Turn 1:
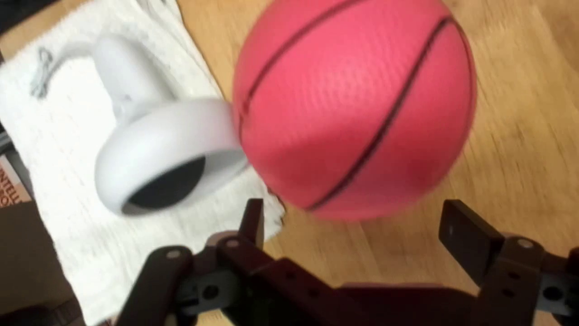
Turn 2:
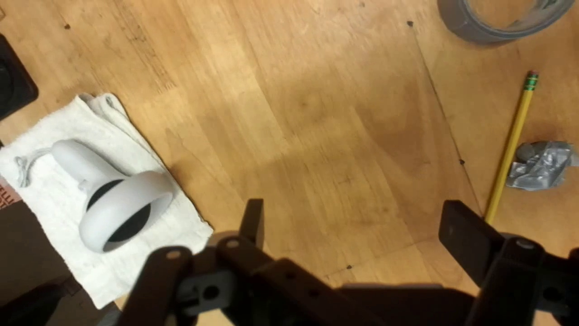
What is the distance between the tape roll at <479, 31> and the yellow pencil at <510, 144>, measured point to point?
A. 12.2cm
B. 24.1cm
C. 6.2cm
A

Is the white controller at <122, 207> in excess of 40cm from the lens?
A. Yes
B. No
B

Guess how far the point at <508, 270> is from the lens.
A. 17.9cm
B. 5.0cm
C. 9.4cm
C

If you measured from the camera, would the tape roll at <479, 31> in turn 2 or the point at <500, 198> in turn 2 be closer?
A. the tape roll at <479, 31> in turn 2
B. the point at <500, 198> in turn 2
A

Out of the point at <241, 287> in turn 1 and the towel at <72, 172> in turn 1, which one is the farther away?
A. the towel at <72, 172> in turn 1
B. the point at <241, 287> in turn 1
A

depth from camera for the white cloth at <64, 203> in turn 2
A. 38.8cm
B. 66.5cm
A

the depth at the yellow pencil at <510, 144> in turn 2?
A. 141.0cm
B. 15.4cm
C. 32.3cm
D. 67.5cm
C

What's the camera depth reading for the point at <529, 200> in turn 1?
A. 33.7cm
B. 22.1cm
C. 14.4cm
B

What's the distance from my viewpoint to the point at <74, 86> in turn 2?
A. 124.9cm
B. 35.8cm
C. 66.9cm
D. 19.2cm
B

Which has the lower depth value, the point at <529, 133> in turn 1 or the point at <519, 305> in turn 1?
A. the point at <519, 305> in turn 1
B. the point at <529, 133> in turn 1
A

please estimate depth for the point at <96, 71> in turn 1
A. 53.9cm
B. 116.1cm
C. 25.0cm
C

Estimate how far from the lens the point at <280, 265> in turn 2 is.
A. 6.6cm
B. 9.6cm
B

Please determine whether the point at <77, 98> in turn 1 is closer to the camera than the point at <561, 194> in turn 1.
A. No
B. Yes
A

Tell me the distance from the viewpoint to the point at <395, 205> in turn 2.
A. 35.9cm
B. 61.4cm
A

